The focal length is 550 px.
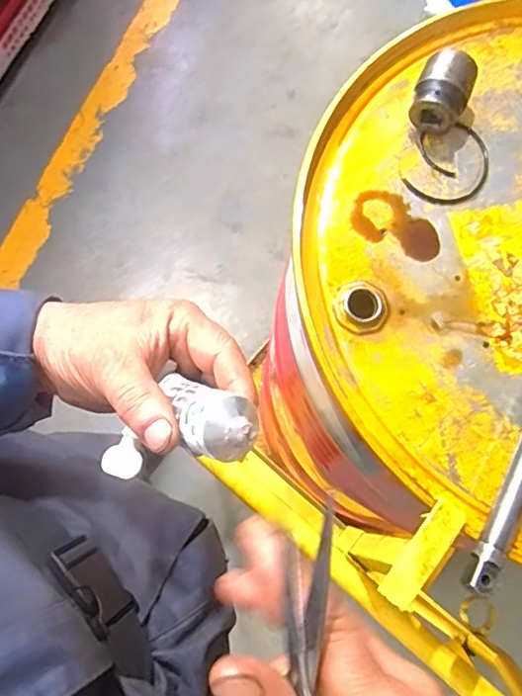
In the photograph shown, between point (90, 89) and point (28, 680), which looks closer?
point (28, 680)

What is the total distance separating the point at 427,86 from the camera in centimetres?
50.5

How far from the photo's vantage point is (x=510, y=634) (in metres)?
1.445

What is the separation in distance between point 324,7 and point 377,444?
168.3 cm

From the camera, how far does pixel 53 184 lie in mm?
1500

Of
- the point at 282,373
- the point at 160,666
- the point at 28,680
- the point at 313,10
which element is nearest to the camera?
the point at 28,680

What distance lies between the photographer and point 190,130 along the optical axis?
62.05 inches

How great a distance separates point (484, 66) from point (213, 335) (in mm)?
458

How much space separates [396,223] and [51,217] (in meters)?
1.209

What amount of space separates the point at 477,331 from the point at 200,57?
146.8cm

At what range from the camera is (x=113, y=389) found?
268 mm

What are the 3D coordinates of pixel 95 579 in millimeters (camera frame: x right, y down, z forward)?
(-98, 137, 327)

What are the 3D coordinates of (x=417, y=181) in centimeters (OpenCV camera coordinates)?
(14.9, -15.9, 52.8)

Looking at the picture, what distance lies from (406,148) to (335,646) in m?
0.469

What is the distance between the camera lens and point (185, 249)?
1457 mm

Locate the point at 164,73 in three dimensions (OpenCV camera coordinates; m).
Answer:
(-0.285, -0.810, 1.634)

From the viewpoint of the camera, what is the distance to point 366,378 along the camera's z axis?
0.470 meters

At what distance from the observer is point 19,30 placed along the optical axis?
1.556 metres

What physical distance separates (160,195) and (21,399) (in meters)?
1.270

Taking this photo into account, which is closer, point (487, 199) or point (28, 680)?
point (28, 680)

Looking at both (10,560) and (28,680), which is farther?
(10,560)

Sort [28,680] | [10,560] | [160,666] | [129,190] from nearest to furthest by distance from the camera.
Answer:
[28,680], [10,560], [160,666], [129,190]

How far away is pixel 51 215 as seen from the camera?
58.28 inches
